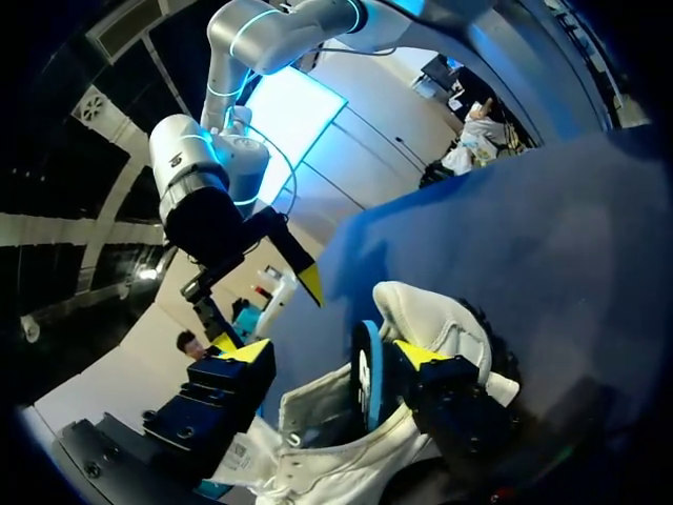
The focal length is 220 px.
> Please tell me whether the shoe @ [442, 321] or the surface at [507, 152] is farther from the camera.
surface at [507, 152]
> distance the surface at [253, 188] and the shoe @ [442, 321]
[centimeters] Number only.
35.5
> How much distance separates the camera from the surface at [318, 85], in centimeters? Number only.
119.4
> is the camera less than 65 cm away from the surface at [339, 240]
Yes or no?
No.
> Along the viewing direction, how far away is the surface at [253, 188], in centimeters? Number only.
35.9
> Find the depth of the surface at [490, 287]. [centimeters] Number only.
17.8
